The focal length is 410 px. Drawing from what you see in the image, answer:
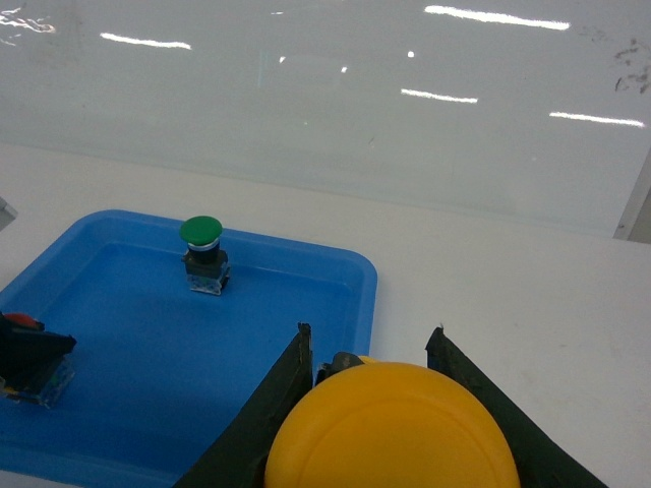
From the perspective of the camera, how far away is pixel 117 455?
284 mm

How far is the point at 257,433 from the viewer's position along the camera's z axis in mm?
64

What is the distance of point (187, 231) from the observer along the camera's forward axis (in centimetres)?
36.3

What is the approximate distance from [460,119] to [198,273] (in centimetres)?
38.2

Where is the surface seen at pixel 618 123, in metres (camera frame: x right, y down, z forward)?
(0.366, -0.170, 0.518)

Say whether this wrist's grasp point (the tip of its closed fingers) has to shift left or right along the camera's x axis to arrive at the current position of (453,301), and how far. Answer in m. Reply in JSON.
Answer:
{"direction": "right", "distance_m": 0.119}

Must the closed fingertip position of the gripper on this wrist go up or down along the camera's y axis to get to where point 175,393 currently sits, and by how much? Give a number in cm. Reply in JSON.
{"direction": "down", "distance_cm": 8.7}

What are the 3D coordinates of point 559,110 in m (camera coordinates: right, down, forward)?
(0.290, -0.187, 0.517)

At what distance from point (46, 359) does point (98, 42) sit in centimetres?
46.0

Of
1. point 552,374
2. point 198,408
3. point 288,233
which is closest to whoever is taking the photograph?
point 198,408

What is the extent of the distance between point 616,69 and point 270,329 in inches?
20.29

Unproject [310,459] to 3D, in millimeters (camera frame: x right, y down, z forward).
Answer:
(-3, 30, 60)

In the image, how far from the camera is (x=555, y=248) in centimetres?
53.0

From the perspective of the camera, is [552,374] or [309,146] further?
[309,146]

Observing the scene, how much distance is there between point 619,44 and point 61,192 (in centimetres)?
71.6

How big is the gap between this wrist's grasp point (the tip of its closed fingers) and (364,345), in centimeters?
25.1

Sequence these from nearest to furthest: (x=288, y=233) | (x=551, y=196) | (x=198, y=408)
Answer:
(x=198, y=408)
(x=288, y=233)
(x=551, y=196)

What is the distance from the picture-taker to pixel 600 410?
35.6 centimetres

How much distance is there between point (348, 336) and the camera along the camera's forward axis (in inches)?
14.64

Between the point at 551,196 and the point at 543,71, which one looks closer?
the point at 543,71

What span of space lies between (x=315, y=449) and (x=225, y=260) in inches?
13.85

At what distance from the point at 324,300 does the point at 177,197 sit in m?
0.261

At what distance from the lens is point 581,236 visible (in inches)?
21.88

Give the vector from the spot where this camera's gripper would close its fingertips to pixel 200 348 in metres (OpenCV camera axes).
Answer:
(-0.125, 0.058, 0.258)

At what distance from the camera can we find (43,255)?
0.390 m

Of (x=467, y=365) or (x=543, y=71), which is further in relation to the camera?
(x=543, y=71)

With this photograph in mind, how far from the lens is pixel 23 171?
1.835 feet
